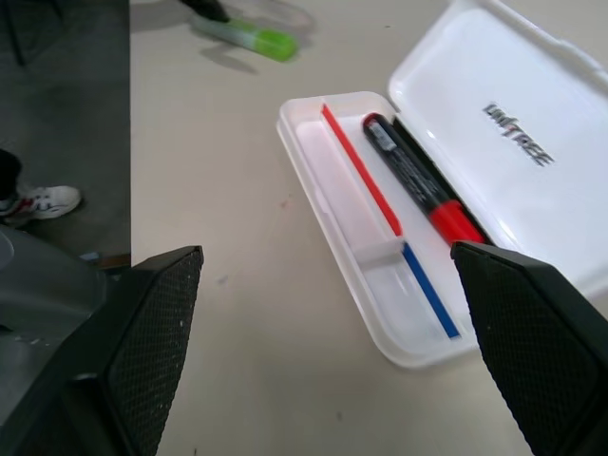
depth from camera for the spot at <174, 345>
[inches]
Roughly 3.1 inches.
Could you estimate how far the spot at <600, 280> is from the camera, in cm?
Roughly 17.7 centimetres.
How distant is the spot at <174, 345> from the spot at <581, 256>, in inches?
Roughly 7.9 inches.
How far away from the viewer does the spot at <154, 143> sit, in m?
Roughly 0.272 metres.
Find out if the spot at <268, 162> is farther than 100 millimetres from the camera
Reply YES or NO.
YES.
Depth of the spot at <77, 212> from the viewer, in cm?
Roughly 111.9 centimetres.
